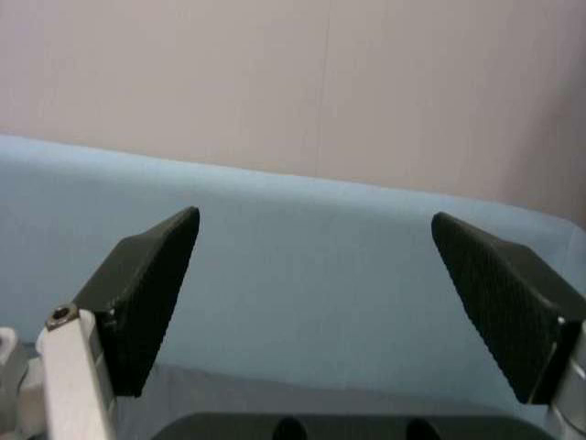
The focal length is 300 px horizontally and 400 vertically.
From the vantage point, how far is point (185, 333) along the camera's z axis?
0.748 m

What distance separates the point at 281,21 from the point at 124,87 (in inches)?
17.18

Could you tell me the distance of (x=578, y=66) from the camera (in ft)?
2.410

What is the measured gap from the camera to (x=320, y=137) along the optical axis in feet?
2.591

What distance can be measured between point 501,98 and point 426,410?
624 millimetres

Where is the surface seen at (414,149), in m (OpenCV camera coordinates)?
(0.332, -0.148, 0.787)

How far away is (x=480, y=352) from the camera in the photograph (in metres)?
0.721

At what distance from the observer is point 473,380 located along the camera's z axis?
0.738m

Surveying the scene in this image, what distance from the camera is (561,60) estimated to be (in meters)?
0.734

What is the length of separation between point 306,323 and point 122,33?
73.0cm

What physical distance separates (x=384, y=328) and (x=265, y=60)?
588 millimetres

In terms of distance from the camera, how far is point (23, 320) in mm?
782

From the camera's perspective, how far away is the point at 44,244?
73.7 cm

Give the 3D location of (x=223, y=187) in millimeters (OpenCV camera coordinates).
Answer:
(-155, -62, 685)

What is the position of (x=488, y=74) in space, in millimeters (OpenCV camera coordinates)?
(507, -286, 745)

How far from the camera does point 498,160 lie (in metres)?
0.784

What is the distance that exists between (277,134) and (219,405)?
51.7cm

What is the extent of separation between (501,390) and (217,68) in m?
0.955
